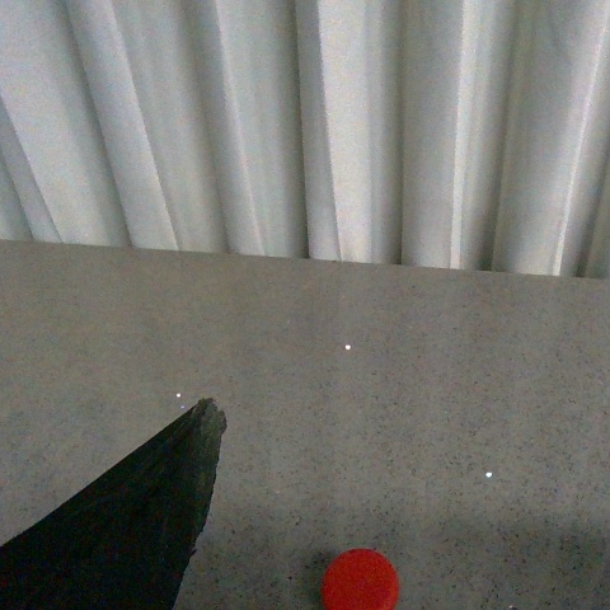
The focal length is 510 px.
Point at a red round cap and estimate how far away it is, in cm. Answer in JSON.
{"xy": [362, 578], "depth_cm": 25.4}
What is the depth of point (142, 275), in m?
0.697
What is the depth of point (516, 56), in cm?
56.4
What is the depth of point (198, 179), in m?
0.682
